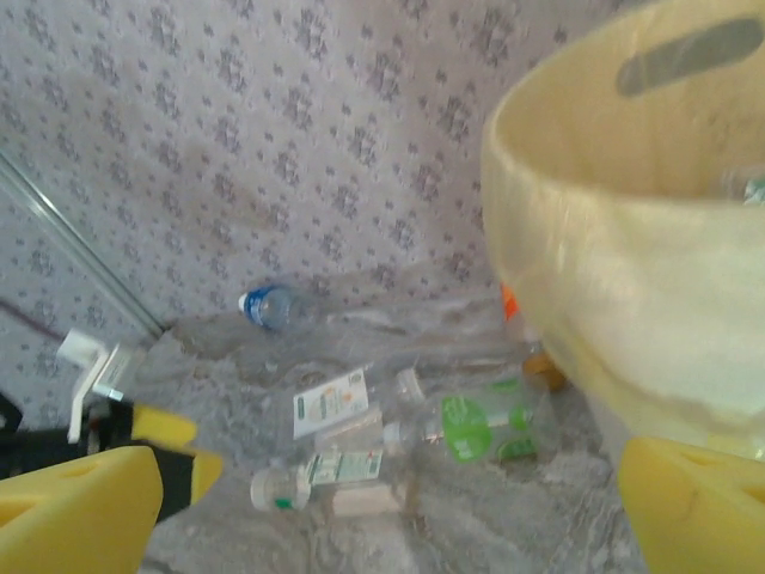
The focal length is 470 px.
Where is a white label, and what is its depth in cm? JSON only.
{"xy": [338, 400], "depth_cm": 50.1}
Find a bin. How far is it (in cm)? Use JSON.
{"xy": [628, 260], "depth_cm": 16.2}
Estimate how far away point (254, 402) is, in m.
0.64
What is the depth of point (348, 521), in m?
0.44
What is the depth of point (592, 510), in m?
0.37
